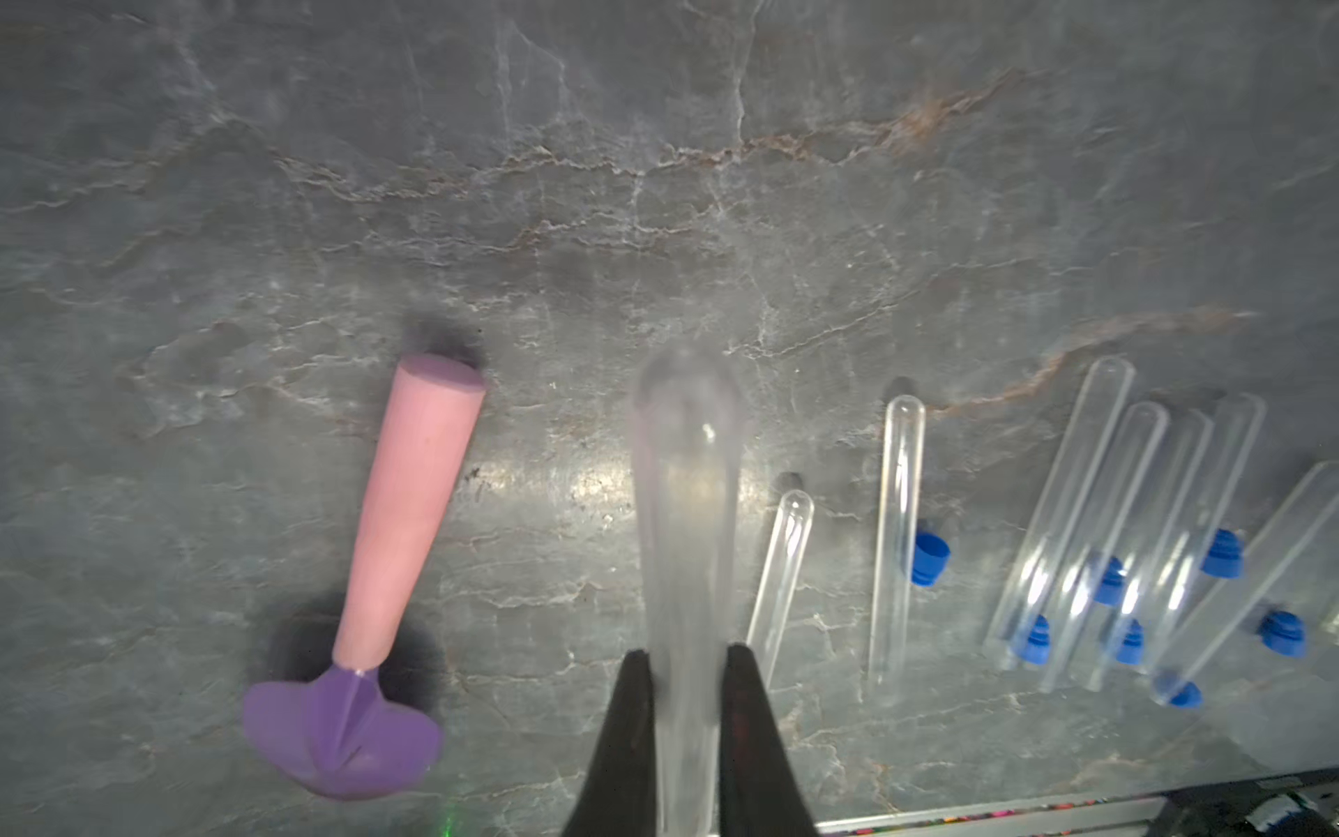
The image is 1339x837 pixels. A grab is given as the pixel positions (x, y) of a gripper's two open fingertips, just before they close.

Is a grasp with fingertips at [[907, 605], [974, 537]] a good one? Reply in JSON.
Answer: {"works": false, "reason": "slips"}

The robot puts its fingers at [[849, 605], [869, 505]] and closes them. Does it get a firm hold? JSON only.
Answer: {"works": false, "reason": "misses"}

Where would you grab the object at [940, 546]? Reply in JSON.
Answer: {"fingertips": [[886, 587], [959, 519]]}

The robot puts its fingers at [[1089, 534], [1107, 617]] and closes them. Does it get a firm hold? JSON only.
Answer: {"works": true}

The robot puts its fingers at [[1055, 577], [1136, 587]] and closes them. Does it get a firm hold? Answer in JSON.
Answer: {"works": true}

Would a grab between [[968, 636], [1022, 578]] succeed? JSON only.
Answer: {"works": false, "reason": "misses"}

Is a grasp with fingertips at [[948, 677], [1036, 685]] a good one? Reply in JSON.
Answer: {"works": false, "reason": "misses"}

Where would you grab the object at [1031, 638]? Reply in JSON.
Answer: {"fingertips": [[971, 657], [1077, 612]]}

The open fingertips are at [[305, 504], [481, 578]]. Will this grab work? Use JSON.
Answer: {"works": true}

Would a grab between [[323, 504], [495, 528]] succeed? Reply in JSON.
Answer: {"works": true}

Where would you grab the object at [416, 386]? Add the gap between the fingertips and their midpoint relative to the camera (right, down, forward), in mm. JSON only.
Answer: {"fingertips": [[328, 576], [455, 589]], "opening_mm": 42, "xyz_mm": [-103, 58, 172]}

